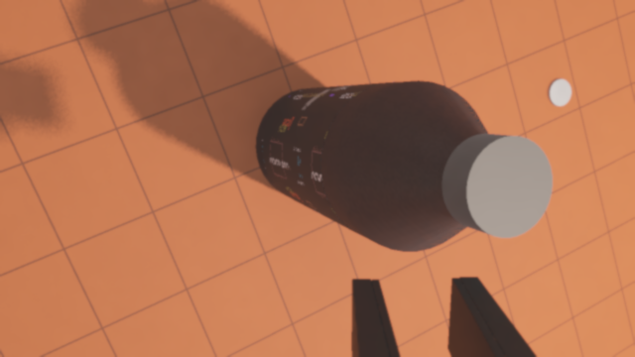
How far forward along the approach axis does the point at [519, 126] sit relative to the gripper's fingertips?
23.1 cm

How far forward along the approach axis does the bottle sit relative to the gripper's fingertips?
4.1 cm

How far forward along the approach axis does the coin sit relative to the gripper's fingertips?
24.2 cm

How far forward along the approach axis does the point at [52, 224] sit relative to the gripper's fingertips?
13.6 cm

How far forward along the approach axis does the point at [520, 322] sit relative to the gripper's fingertips?
21.3 cm

Which way is the coin, left or right of the gripper jaws?
Right

Exercise: find the lateral displacement from the fingertips to the point at [520, 322].
11.9 cm to the right

